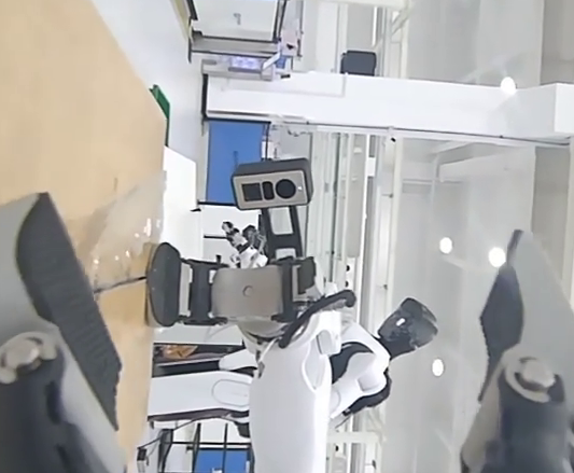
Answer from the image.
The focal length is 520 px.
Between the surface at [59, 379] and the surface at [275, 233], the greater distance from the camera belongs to the surface at [275, 233].
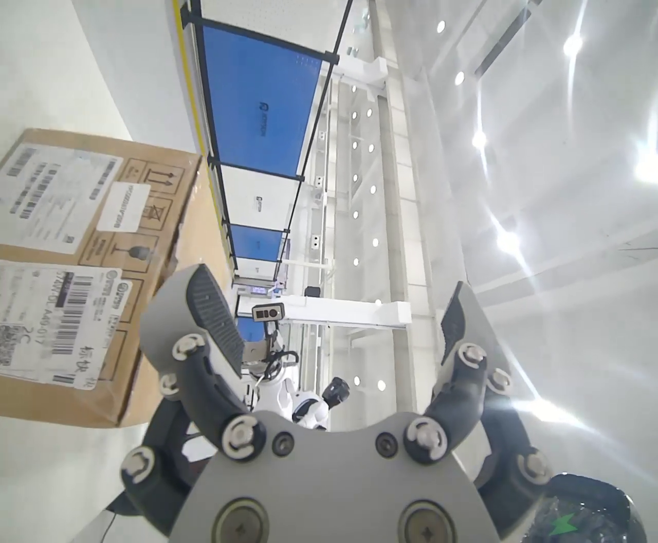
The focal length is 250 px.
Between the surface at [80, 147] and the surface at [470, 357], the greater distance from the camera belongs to the surface at [80, 147].
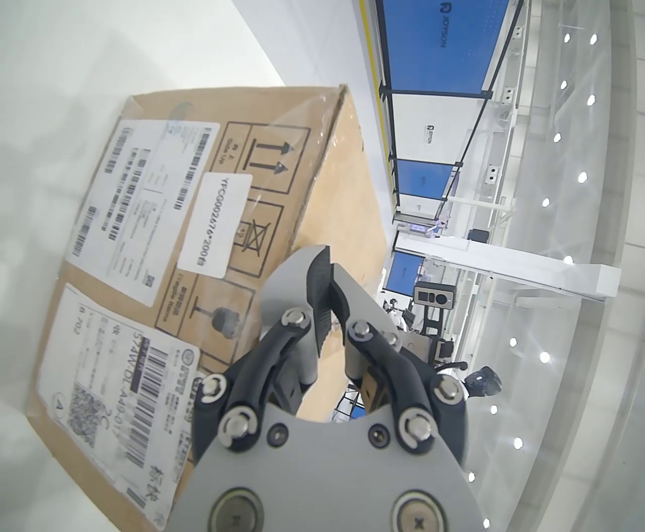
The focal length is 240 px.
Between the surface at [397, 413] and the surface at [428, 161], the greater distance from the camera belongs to the surface at [428, 161].
